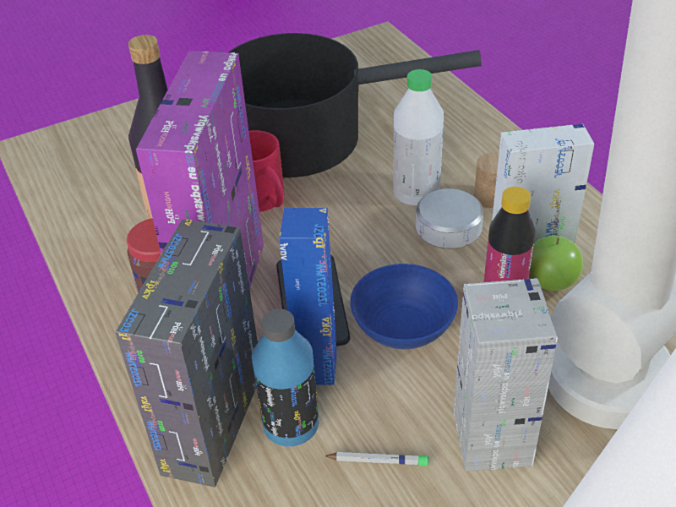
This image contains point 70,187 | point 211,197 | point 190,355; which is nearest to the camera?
point 190,355

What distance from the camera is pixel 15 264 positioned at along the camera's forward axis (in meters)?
2.350

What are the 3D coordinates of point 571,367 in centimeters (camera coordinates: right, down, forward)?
(24.4, 11.9, 92.5)

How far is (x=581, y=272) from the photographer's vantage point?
1.076 metres

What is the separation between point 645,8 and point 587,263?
48.4 cm

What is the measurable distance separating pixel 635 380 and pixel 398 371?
9.75 inches

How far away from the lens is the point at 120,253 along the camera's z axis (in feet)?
3.723

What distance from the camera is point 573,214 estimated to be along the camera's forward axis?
104.5 cm

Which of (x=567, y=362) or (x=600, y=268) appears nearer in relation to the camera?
(x=600, y=268)

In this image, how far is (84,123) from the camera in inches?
53.27

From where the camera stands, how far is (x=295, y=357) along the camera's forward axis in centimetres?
83.2

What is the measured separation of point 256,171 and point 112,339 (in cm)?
28.0

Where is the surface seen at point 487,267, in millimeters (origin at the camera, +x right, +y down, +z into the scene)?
(170, 16, 1003)

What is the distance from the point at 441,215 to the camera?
111.0 cm

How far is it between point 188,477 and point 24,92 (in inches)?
94.63

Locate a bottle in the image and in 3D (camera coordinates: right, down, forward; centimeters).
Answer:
(285, 381), at (-5.0, 12.1, 83.7)

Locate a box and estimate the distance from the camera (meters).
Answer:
[547, 175], 1.000 meters

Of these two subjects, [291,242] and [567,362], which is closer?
[291,242]

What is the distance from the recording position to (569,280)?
1022 millimetres
